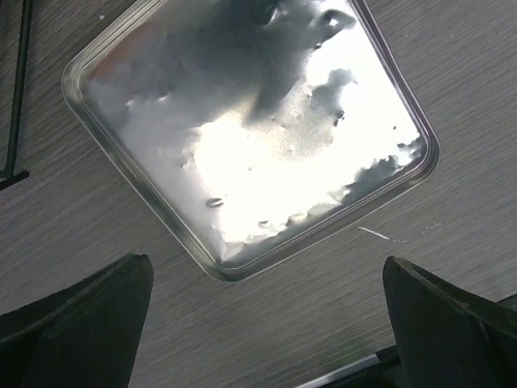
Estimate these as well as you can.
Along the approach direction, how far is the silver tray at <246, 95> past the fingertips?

About 14.1 cm.

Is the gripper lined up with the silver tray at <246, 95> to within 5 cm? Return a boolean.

True

